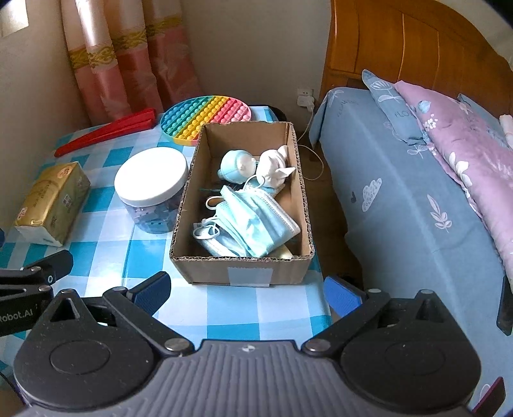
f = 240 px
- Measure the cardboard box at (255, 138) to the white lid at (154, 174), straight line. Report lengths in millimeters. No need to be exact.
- 169 mm.
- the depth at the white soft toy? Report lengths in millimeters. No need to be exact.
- 302 mm.
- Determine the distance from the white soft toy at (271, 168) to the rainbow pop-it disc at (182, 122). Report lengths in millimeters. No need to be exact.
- 267 mm.
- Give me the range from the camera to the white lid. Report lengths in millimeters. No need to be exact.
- 275 mm.
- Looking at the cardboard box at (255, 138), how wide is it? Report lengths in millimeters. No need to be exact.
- 135 mm.
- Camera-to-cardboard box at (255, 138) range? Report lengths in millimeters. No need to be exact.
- 361 mm.
